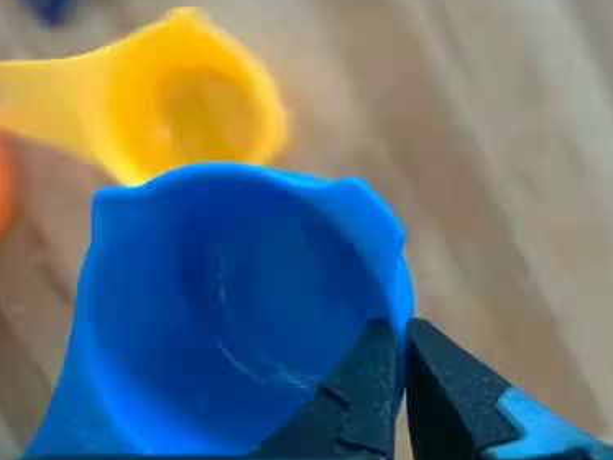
- What's the distance from my viewpoint to the spot at (229, 265)?
- In camera coordinates, the spot at (229, 265) has a depth of 13.8 cm.
- The spot at (38, 122) is how far from the camera?
- The photo places the spot at (38, 122) at a depth of 23.6 cm.
- Is the spot at (525, 349) more than 50 cm from where the picture was taken? Yes or no?
- no
- Depth-wise, the spot at (433, 234) or the spot at (253, 354): which comes first?
- Between the spot at (433, 234) and the spot at (253, 354), the one closer to the camera is the spot at (253, 354).
- Checking: how far is the spot at (132, 347) from the spot at (229, 265)?
- The distance separating the spot at (132, 347) and the spot at (229, 265) is roughly 3.0 cm.
- Next, the distance between the spot at (433, 234) and the spot at (258, 153).
- The segment joining the spot at (433, 234) and the spot at (258, 153) has a length of 8.7 cm.
- Looking at this photo, would you say the spot at (258, 153) is nearer to the camera than the spot at (132, 347)? Yes or no?
- no
